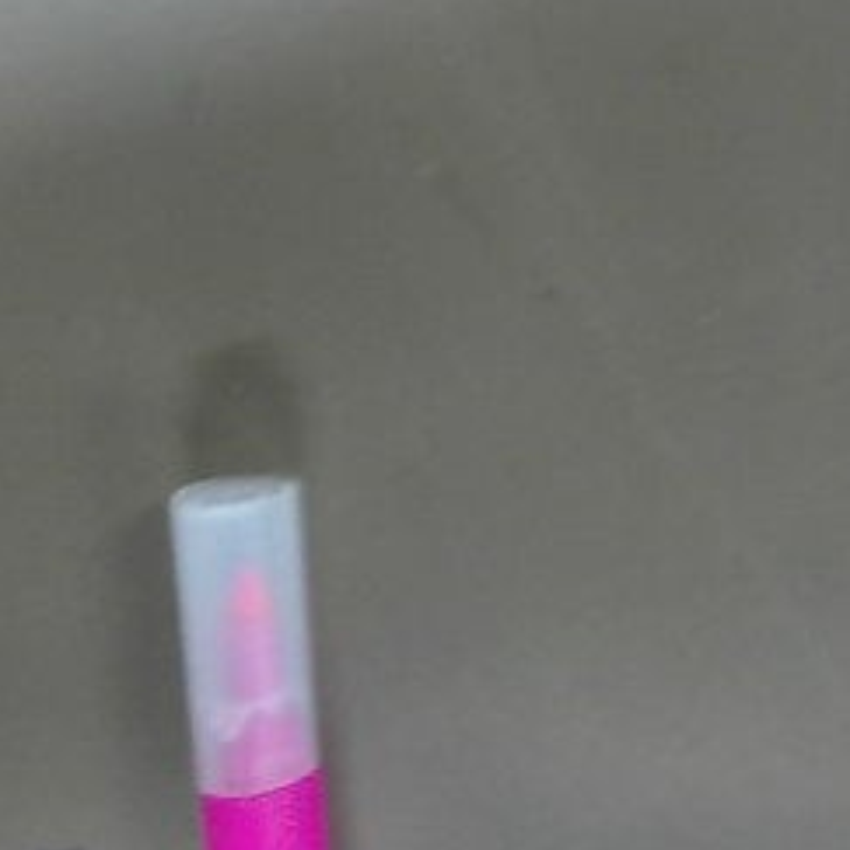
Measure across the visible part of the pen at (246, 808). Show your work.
Physical size ~ 1.6 cm
Edge pixels: (202, 812), (327, 801)
Apparent size = sqrt((327 - 202)**2 + (812 - 801)**2) = 125 px
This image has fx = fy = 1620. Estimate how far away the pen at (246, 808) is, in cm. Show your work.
Distance from the camera = focal length * physical size / apparent size = 1620 * 1.6 / 125 = 20.7 cm
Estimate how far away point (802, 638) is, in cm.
20.2
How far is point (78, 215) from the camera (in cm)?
20.0
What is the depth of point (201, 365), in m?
0.202
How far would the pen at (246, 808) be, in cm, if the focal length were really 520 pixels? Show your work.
Distance from the camera = focal length * physical size / apparent size = 520 * 1.6 / 125 = 6.7 cm
